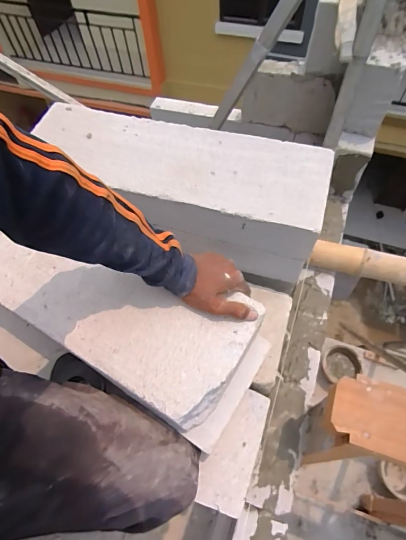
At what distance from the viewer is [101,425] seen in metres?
0.47

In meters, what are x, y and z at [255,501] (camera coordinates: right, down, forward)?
(0.111, 0.486, 0.715)

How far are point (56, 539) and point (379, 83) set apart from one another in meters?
1.23

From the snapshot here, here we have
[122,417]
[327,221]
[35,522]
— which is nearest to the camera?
[35,522]

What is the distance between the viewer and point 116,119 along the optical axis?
734 mm

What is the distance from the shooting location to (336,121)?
920mm

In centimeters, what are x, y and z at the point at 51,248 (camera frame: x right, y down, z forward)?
(-17.3, -2.5, 39.0)

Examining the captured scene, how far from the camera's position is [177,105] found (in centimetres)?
147.3

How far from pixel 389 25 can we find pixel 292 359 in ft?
2.99

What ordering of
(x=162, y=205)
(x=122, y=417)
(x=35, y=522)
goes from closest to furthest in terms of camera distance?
(x=35, y=522) < (x=122, y=417) < (x=162, y=205)

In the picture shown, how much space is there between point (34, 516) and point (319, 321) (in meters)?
0.75

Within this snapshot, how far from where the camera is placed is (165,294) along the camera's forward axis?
51.1 cm

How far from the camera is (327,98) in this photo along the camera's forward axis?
3.813 feet

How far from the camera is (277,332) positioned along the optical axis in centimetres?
68.1

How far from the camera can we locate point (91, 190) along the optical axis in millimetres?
352

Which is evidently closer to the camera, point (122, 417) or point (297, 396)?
point (122, 417)

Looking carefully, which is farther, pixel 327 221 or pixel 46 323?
pixel 327 221

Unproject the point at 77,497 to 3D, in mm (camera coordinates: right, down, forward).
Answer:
(-157, 285, 427)

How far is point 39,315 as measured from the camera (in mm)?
503

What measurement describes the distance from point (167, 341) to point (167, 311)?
0.04 metres

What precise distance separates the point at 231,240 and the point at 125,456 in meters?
0.41

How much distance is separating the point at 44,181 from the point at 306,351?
74.9 centimetres

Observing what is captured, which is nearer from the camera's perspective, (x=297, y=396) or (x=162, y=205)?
(x=162, y=205)
